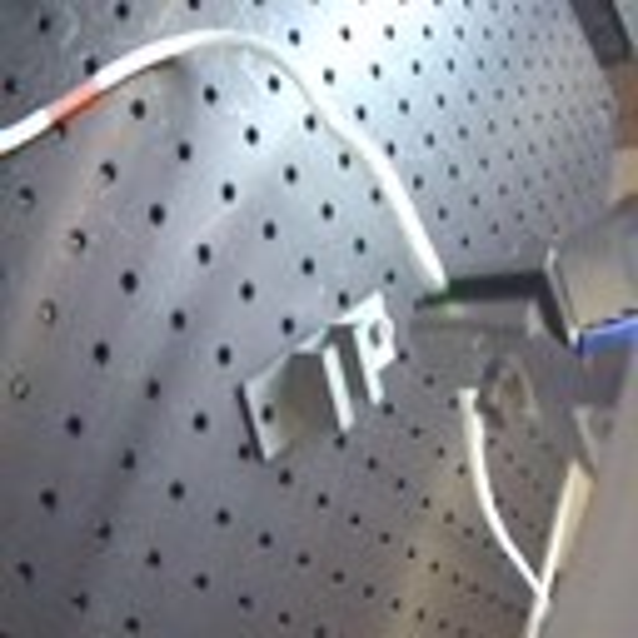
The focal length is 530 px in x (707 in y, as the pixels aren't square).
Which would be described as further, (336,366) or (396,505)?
(396,505)

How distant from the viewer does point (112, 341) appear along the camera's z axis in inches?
7.89

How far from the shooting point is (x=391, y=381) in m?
0.291

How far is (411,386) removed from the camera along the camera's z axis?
0.300 m

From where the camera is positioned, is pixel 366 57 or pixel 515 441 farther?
pixel 515 441

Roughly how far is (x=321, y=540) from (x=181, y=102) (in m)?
0.175

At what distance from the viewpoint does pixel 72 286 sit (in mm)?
191

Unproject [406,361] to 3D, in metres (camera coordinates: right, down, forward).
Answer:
(0.048, 0.017, 0.304)

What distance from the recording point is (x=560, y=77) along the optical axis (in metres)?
0.417

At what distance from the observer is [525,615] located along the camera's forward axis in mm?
385

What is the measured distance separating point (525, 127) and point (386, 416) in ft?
0.707

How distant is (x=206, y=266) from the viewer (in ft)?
0.740

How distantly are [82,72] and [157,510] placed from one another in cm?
14.2

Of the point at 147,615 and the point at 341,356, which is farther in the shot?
the point at 341,356

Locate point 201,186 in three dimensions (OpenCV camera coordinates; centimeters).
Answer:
(-5.4, -4.5, 22.4)

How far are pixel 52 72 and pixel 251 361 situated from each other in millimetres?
130

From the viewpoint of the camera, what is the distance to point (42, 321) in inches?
7.22

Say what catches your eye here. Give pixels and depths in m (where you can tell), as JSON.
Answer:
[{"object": "cable", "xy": [341, 127]}, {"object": "fixture", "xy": [326, 376], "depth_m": 0.229}]
